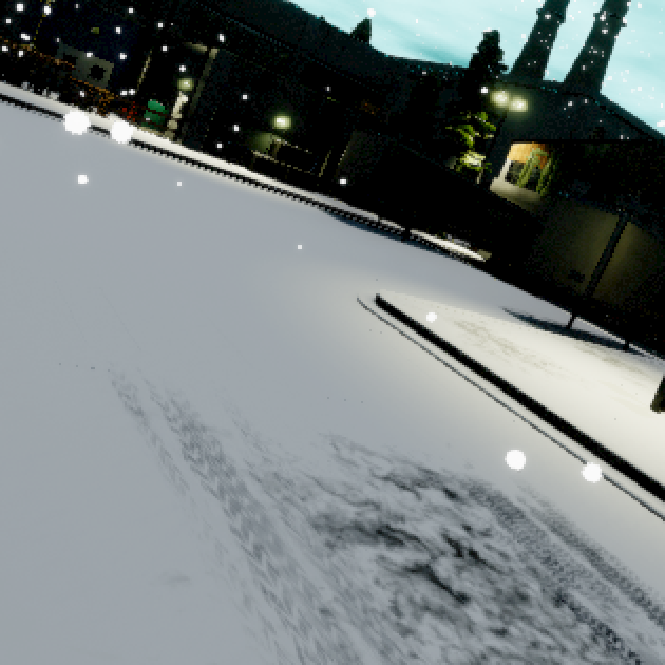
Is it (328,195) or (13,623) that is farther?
(328,195)

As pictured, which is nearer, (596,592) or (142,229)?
(596,592)

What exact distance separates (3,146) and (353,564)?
13896 millimetres

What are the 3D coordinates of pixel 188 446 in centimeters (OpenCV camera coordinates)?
(-118, 88, 587)

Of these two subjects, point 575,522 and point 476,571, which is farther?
point 575,522

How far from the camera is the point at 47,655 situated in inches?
139

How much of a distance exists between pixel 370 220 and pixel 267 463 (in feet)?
92.9

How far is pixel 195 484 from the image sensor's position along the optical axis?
536cm

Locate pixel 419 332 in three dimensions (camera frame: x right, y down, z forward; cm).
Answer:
(167, -11, 1313)

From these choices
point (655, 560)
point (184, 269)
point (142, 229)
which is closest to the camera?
point (655, 560)

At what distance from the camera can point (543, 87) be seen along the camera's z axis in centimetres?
5851

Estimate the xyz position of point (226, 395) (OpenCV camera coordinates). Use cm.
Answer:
(-107, 57, 710)

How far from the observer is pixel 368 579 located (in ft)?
16.9

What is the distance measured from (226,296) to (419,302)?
593 cm

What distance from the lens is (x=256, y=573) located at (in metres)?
4.71

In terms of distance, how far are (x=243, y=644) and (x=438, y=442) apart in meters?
4.55

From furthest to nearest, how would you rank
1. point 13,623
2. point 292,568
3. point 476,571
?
point 476,571 > point 292,568 > point 13,623

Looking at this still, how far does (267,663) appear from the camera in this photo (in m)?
4.04

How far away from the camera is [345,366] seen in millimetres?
9658

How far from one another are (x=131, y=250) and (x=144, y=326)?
3.41 metres

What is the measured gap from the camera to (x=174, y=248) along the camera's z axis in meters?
12.3

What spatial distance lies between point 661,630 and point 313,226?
1875 cm

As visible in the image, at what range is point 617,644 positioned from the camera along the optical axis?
18.6 feet
